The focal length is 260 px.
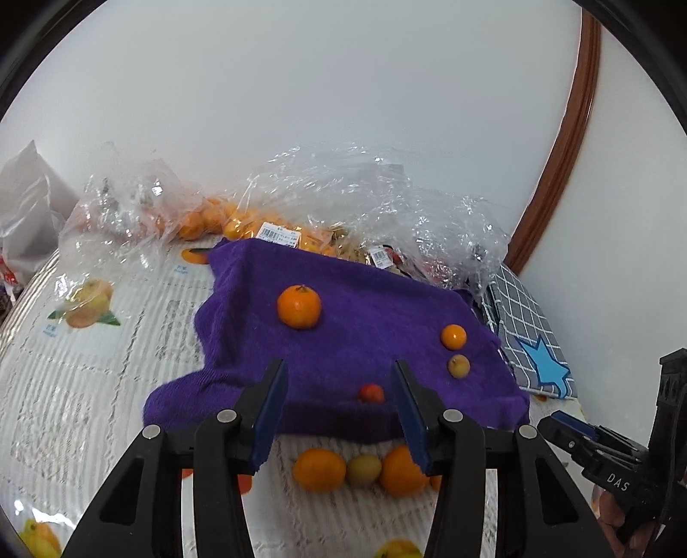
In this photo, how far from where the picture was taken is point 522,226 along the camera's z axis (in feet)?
1.97

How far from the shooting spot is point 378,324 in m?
0.31

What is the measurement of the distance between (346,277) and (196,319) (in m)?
0.20

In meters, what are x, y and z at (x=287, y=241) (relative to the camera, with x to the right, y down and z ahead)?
(-0.071, -0.077, 0.350)

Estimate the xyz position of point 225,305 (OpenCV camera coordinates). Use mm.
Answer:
(-92, 7, 201)

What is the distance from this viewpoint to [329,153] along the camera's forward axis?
34.9cm

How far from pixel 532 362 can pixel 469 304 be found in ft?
0.52

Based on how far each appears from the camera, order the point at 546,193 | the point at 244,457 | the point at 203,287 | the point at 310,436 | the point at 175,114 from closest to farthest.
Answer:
the point at 244,457
the point at 310,436
the point at 203,287
the point at 175,114
the point at 546,193

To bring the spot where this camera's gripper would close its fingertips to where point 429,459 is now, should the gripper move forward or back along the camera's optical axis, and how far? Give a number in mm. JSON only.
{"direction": "back", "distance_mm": 67}

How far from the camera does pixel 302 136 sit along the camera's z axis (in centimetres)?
37.1

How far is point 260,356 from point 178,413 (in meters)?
0.09

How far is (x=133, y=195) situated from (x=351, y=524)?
0.38 meters

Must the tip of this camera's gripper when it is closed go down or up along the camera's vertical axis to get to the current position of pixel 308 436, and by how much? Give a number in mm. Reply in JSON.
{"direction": "down", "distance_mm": 68}

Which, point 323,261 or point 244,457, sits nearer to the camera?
point 244,457

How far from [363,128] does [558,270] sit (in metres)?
0.60

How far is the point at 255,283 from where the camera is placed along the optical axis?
275 millimetres

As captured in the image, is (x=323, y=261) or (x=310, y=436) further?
(x=323, y=261)

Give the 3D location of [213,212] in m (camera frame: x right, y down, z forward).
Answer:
(-0.182, -0.124, 0.339)

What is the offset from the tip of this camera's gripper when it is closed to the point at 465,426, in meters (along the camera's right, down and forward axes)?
(0.039, 0.005, -0.062)

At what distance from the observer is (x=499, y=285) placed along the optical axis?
0.45 meters

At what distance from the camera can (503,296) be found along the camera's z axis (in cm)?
43.7

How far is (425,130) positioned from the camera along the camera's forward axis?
16.08 inches

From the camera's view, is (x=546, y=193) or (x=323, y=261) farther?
(x=546, y=193)

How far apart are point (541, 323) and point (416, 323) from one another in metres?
0.36

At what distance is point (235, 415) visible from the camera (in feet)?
0.24

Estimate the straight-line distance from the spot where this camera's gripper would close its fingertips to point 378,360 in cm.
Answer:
14.1

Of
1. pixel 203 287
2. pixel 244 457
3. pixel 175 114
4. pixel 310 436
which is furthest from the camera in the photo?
pixel 175 114
